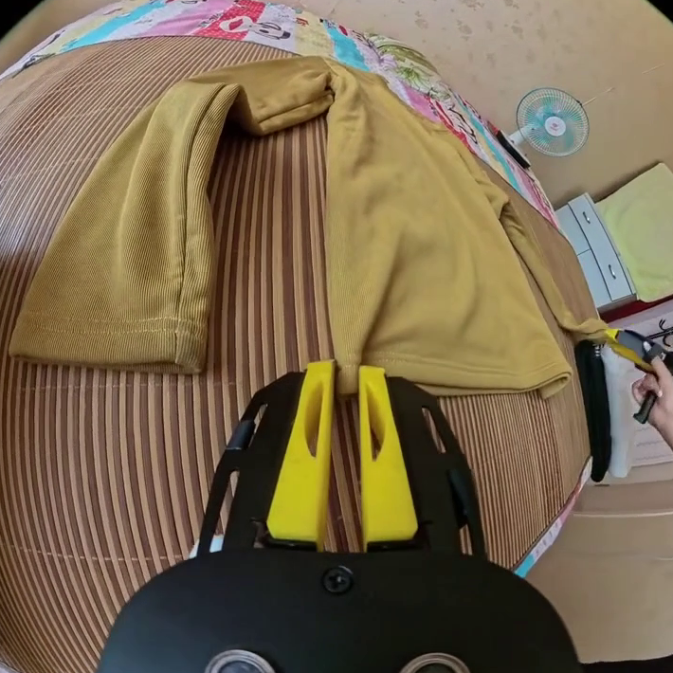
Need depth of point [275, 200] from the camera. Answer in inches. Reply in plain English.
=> Around 7.1 inches.
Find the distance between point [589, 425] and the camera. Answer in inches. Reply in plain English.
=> 16.2 inches.
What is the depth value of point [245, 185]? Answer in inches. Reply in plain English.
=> I'd say 6.8 inches.
